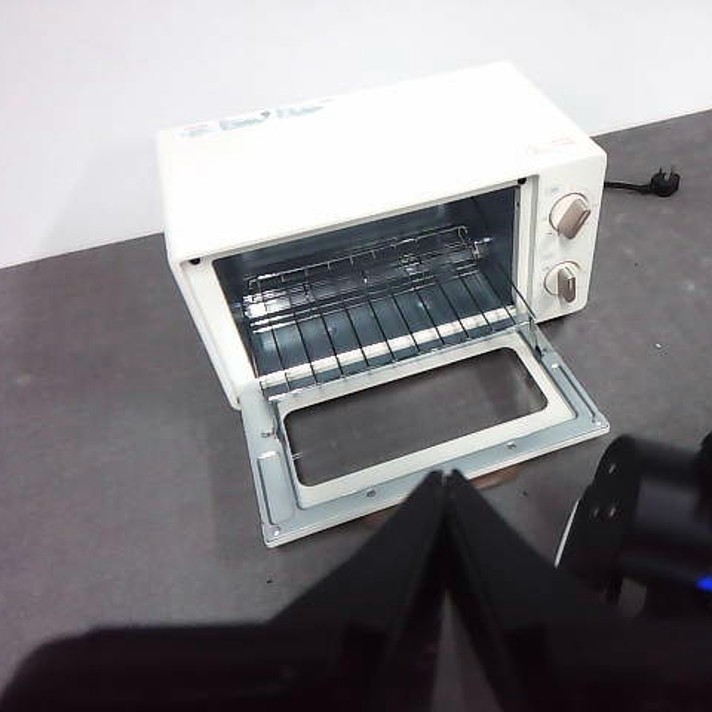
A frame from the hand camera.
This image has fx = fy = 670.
Width-wise, the cream-white toaster oven at [381, 165] comes in at 357 mm.
The depth of the cream-white toaster oven at [381, 165] is 565 mm.
